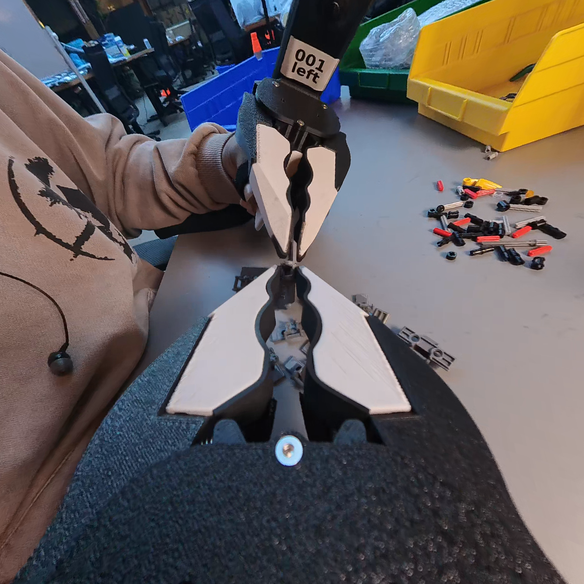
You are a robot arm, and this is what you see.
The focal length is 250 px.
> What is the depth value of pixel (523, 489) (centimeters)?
Around 12.0 cm.
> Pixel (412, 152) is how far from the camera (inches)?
Estimated at 13.4 in.
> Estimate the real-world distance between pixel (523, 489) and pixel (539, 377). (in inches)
~2.5 in
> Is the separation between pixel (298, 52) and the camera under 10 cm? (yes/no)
No
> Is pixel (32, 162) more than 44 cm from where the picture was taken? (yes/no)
No
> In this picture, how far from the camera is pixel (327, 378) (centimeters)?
I'd say 7.1 cm.
